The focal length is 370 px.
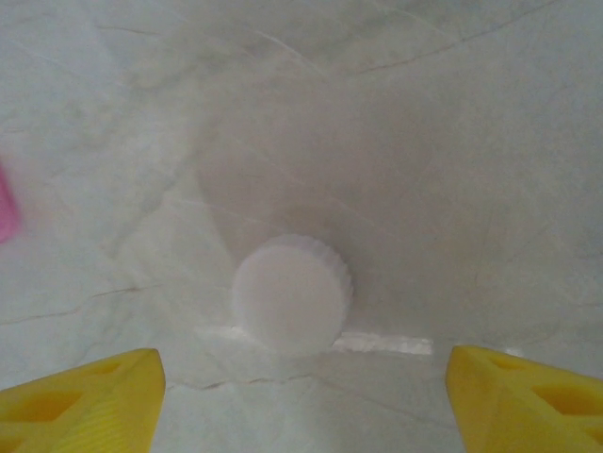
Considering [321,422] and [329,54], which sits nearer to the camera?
[329,54]

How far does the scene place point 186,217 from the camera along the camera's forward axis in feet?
0.466

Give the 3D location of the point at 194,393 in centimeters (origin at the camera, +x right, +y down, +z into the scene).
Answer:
(-4.6, 7.3, 16.4)

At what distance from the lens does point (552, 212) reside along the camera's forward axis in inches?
4.29

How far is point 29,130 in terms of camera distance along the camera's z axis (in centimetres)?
15.2

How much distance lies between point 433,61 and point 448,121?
1.8 cm

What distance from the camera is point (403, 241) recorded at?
0.123 meters

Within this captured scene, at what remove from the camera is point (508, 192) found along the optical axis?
0.363ft

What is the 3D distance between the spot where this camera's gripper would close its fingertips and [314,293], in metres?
0.031

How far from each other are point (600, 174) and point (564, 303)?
40 millimetres

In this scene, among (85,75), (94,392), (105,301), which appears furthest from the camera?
(105,301)

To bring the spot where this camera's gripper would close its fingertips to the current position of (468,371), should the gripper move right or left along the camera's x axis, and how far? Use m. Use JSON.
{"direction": "right", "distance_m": 0.037}

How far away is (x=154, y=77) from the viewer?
0.131 m

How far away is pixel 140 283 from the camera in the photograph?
156 mm

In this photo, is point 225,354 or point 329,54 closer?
point 329,54

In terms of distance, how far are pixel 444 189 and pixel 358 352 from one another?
67 millimetres

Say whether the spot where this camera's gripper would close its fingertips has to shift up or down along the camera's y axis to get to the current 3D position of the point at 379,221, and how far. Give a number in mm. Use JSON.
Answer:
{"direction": "up", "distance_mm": 37}

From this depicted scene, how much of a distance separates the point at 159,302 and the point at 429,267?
10.9 centimetres

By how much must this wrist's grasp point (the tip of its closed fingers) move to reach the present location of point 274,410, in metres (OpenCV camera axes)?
(-0.011, 0.041, 0.061)

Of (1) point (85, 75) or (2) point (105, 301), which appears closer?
(1) point (85, 75)

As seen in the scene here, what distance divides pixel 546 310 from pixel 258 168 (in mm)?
105

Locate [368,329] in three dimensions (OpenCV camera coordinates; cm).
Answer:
(2.6, 3.7, 13.4)

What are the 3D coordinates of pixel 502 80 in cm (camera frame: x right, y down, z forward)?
(5.8, -4.2, 10.4)

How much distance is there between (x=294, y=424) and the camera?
15.4 centimetres

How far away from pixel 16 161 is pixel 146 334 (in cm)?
9.3

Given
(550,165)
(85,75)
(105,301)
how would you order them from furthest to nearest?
1. (105,301)
2. (85,75)
3. (550,165)

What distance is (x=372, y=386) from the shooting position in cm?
13.9
